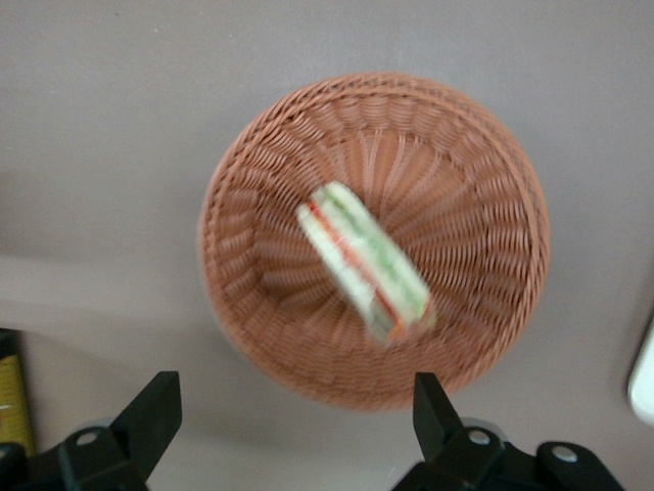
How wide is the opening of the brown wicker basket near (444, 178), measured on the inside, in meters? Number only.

0.274

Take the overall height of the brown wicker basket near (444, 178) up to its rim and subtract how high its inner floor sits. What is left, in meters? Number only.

0.047

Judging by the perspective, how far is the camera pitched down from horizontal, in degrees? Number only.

74

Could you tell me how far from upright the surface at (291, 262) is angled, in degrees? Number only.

81

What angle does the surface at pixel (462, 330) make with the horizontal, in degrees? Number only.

54

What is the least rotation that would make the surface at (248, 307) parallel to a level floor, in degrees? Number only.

64

